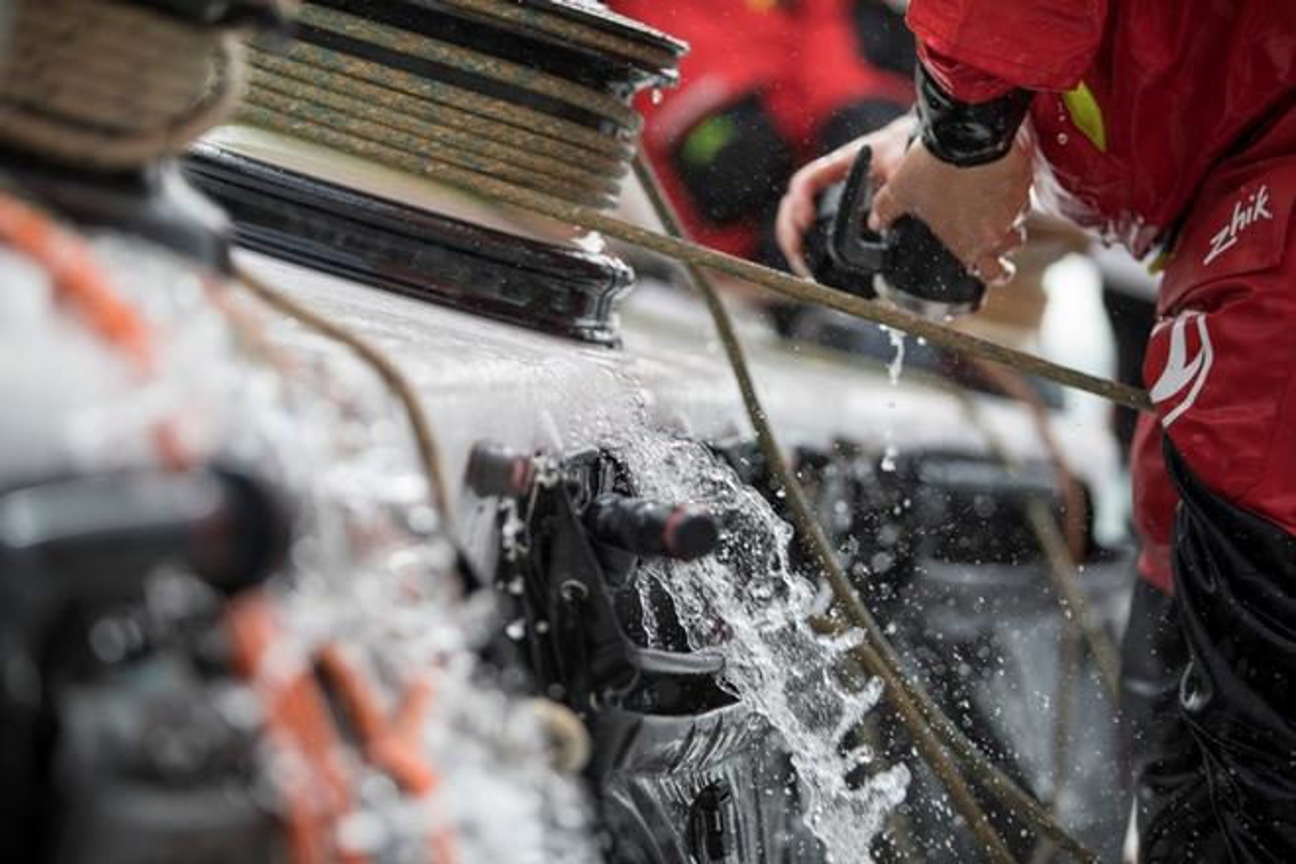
please estimate depth for the black fabric cuff
(in m) Just the number.
2.24
